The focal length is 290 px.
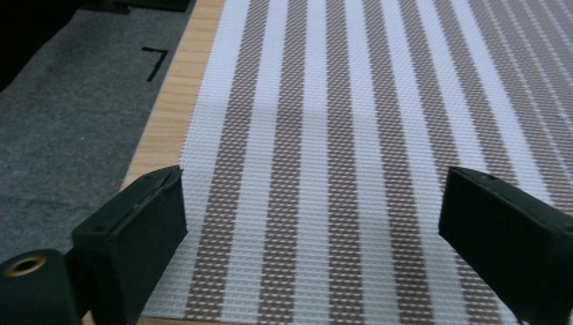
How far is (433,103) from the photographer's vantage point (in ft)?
0.535

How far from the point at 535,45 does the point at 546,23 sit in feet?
0.097

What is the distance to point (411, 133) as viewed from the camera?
0.152 m

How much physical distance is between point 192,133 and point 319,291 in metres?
0.095

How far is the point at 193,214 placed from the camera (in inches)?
4.99

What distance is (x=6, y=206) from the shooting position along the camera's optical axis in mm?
903

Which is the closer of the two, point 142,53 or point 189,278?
point 189,278

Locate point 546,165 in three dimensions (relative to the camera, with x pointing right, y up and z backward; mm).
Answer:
(130, -2, -146)

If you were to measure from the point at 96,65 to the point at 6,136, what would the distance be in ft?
1.353

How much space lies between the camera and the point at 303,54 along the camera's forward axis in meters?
0.178

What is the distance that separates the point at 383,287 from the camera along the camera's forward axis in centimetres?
11.5

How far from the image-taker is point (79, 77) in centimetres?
117.9

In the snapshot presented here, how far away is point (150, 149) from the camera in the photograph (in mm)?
143

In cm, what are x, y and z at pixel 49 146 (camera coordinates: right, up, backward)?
(-82.8, 5.5, -101.5)

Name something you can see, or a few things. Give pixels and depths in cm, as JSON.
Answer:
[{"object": "striped placemat", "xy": [325, 136], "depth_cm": 14.9}]

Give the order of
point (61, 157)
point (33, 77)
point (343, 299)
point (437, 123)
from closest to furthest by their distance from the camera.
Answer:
1. point (343, 299)
2. point (437, 123)
3. point (61, 157)
4. point (33, 77)

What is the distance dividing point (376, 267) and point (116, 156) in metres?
1.088

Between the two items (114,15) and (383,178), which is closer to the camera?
(383,178)
